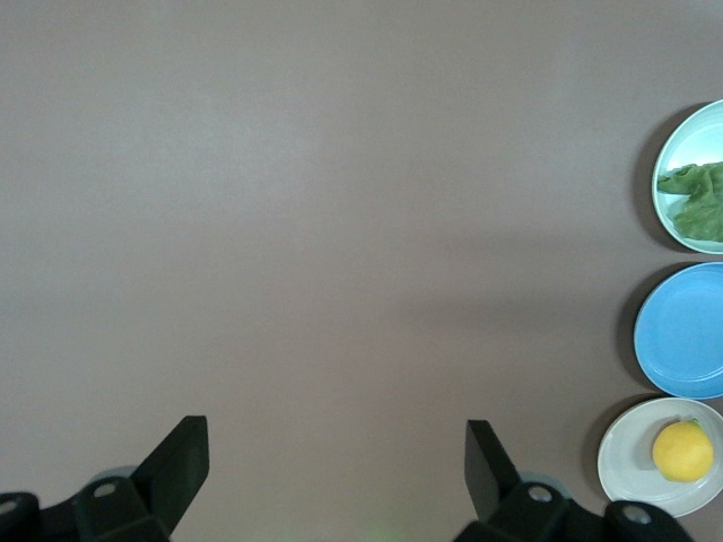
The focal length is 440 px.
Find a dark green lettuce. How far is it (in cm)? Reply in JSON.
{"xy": [698, 223], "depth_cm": 57.6}
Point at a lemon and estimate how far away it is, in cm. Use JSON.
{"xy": [681, 446], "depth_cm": 60.0}
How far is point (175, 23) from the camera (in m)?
0.550
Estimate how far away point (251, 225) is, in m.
0.598
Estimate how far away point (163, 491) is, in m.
0.119
